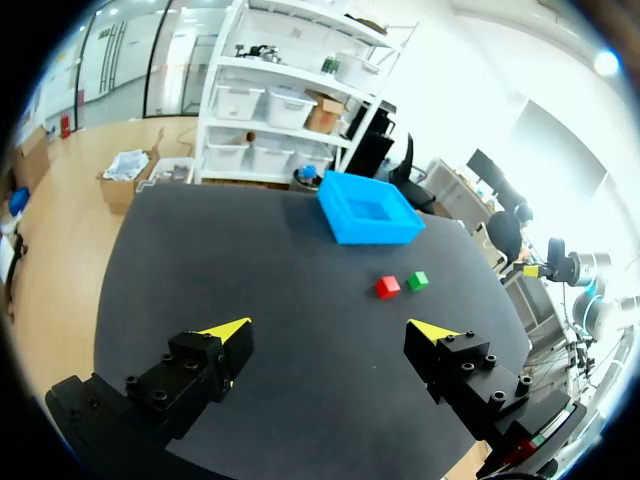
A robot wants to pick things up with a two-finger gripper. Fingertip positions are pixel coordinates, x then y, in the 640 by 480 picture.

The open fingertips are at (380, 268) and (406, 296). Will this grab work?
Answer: No

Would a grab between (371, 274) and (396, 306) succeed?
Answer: Yes

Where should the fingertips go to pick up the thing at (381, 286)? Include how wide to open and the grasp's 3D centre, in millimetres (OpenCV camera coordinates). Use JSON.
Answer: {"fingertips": [[374, 277], [395, 302]], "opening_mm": 62, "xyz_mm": [106, 85, 384]}

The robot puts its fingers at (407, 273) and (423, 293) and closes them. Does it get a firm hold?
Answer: Yes

